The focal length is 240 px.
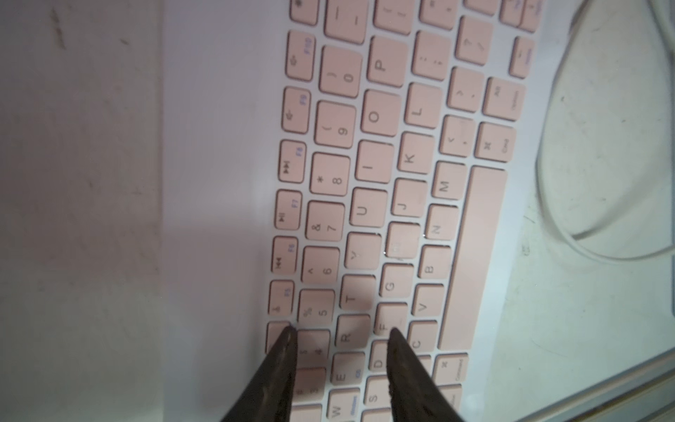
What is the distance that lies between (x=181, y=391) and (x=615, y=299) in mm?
227

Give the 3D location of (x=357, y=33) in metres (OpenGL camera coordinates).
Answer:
(0.006, 0.056, -0.081)

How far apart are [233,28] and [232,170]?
42 millimetres

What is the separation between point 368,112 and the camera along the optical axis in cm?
8.7

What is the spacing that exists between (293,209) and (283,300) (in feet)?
0.110

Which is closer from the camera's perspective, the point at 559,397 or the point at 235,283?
the point at 235,283

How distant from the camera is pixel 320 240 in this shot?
0.297 feet

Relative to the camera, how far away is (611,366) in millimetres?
148

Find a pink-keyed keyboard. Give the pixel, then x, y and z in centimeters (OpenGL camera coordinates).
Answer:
[369, 204], at (1.2, 0.1, -9.2)

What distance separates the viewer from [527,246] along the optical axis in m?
0.115

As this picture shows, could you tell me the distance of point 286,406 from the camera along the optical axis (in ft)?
0.264

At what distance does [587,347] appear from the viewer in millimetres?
139

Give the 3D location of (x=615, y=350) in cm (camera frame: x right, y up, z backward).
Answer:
(17.1, -8.3, -14.5)

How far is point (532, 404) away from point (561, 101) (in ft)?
0.522

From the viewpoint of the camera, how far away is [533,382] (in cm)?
13.5

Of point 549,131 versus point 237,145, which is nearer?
point 237,145

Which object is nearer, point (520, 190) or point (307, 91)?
point (307, 91)

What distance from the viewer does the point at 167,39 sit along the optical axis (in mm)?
72
